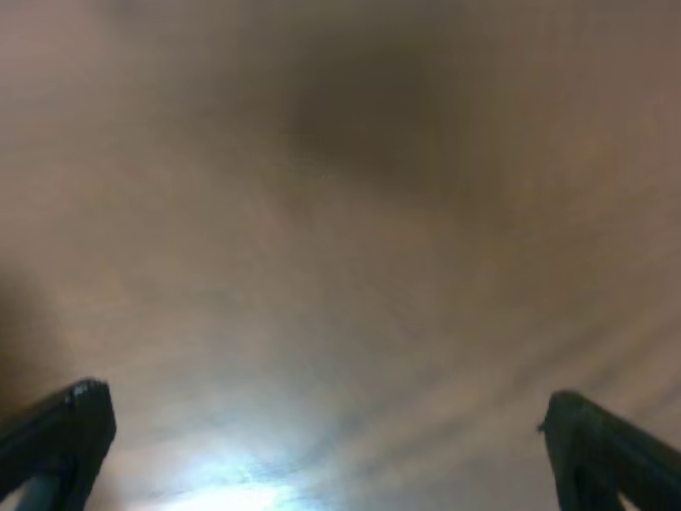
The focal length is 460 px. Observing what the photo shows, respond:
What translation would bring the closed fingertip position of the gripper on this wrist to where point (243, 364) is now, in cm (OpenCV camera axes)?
(-4.7, 2.1, 14.1)

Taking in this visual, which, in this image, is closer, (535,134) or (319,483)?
(319,483)

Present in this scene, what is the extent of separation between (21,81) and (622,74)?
1.093 ft

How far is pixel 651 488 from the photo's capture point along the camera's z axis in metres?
0.068

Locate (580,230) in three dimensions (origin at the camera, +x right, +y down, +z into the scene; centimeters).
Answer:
(12.7, -1.3, 24.6)

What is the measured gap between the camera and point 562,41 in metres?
0.257

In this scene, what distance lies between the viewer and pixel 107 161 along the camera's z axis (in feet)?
0.806

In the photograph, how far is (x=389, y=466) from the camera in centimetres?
23.1

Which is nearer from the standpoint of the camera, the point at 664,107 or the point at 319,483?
the point at 319,483

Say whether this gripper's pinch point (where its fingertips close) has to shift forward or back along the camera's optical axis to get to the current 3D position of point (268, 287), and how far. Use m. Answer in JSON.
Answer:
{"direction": "forward", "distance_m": 0.145}

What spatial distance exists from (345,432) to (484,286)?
0.103 metres

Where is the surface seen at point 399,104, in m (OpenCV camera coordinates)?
(0.032, -0.082, 0.252)

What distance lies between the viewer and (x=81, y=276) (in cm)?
23.9

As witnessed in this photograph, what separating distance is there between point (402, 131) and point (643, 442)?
0.202m

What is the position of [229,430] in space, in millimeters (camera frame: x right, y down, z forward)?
(-57, 89, 232)

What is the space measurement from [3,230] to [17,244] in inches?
0.45

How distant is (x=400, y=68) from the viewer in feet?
0.833

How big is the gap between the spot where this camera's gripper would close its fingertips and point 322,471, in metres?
0.155

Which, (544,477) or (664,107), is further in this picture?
(664,107)

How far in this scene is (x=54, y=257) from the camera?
240 mm

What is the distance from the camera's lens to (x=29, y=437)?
0.233 ft

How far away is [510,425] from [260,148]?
193mm

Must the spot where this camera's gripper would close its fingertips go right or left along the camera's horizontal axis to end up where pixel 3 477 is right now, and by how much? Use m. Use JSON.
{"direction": "left", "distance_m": 0.045}

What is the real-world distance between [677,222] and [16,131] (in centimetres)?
36.1

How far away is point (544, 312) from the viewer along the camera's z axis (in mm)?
240
